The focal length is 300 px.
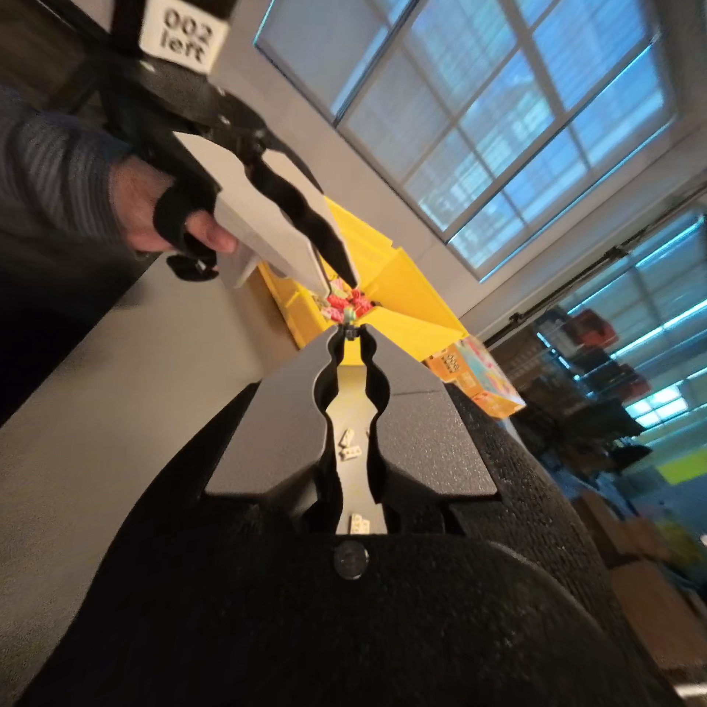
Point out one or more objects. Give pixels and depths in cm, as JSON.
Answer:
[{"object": "orange box", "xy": [478, 382], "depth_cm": 49.1}, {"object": "small brick", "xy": [348, 333], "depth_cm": 13.8}]

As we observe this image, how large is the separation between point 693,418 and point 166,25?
22.535 ft

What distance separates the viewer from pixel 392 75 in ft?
7.466

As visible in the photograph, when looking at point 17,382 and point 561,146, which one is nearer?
point 17,382

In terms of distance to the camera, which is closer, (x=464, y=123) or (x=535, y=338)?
(x=464, y=123)

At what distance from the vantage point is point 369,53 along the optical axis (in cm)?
217.8

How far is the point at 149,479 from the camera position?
157 millimetres

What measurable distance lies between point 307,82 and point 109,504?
2983 mm

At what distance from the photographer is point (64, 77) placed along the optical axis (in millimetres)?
1563

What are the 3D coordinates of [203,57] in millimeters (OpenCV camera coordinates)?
(-86, -169, 170)

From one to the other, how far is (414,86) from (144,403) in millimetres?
3096

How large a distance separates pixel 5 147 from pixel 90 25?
1495 millimetres

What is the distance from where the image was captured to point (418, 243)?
311.8 centimetres

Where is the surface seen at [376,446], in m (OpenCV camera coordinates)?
(0.006, 0.024, 0.075)

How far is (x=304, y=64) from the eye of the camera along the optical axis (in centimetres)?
216.9

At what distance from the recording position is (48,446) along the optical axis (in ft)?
0.455

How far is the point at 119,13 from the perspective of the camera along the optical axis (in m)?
0.147
